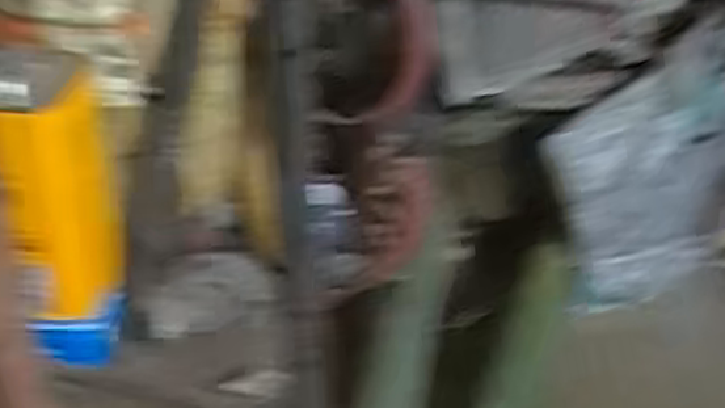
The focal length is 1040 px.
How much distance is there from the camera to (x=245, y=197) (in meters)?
1.009

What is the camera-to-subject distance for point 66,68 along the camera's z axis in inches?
33.91

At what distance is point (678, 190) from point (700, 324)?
0.136m

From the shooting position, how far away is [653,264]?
972mm

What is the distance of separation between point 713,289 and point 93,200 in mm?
563

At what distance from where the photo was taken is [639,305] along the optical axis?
0.947 metres

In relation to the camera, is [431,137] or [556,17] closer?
[556,17]

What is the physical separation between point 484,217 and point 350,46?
220 mm

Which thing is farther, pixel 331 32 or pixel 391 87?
pixel 331 32

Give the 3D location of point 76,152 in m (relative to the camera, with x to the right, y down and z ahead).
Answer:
(-0.214, -0.039, 0.792)

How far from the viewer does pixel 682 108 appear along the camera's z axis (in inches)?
35.89

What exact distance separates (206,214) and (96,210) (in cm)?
15.0

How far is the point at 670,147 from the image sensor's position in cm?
93.2

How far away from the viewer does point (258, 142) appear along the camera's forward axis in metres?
1.009

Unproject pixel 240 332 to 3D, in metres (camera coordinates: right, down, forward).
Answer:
(-0.107, 0.113, 0.923)

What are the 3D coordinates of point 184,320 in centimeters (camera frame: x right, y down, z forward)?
(-15.1, 9.9, 89.4)

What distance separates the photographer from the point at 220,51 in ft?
3.056

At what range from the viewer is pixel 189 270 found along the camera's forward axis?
0.893m

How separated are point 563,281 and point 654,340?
0.308 ft

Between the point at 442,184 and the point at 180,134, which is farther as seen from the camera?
the point at 442,184

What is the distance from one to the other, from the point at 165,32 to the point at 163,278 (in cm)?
20.7
